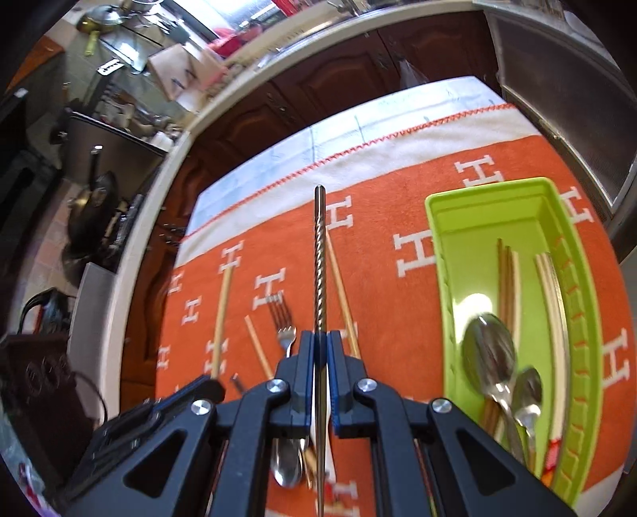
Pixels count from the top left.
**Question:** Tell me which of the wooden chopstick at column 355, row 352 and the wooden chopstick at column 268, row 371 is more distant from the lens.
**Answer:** The more distant is the wooden chopstick at column 268, row 371.

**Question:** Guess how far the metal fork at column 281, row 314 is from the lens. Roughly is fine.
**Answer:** Around 26 centimetres.

